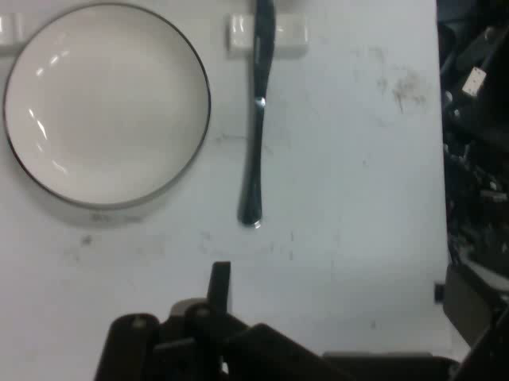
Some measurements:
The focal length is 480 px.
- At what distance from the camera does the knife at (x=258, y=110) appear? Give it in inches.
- It's roughly 17.6 in from the lens.
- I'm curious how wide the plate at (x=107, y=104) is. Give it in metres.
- Somewhere near 0.183 m.
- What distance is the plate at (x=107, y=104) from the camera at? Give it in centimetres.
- It's 44.5 cm away.
